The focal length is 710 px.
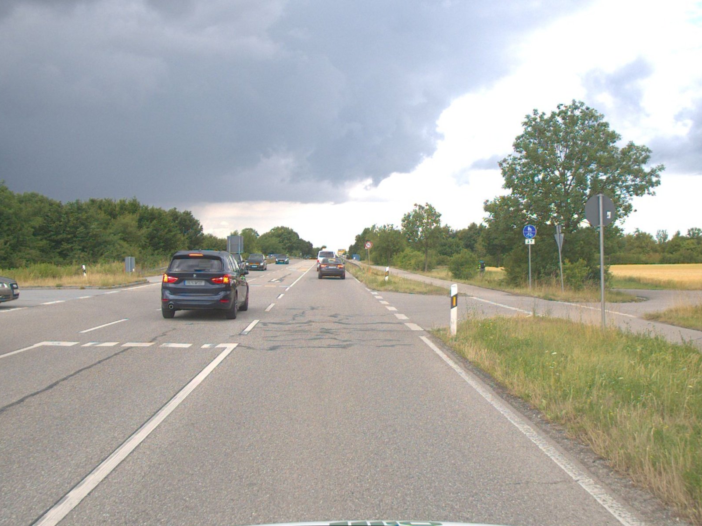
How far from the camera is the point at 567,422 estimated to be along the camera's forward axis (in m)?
6.62

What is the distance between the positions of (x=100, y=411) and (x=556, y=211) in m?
28.9

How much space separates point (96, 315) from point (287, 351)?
8.23m

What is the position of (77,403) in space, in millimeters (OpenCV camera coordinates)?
(-2838, 1398, 7358)

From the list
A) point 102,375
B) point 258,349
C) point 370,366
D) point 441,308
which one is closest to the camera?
point 102,375

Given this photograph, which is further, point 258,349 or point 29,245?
point 29,245

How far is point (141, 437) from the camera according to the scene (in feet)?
19.8

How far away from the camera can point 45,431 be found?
6.20 meters

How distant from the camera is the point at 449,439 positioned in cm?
613

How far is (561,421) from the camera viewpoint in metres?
6.67

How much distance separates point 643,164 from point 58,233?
4522 cm

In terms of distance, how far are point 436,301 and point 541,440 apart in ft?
62.3

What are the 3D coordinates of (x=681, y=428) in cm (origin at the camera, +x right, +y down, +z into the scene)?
(262, 125, 563)

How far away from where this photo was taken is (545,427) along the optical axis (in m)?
6.61

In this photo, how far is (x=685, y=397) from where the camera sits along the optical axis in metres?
6.52

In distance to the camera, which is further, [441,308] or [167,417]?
[441,308]

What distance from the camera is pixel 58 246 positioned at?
191ft

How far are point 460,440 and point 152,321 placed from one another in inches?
476

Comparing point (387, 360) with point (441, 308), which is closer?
point (387, 360)

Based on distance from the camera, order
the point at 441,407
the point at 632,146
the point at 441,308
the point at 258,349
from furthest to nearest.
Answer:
the point at 632,146, the point at 441,308, the point at 258,349, the point at 441,407

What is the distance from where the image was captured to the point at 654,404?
21.5ft

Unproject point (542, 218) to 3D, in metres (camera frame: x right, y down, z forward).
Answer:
(8.79, -1.95, 32.44)

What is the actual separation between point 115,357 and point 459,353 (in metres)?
5.41
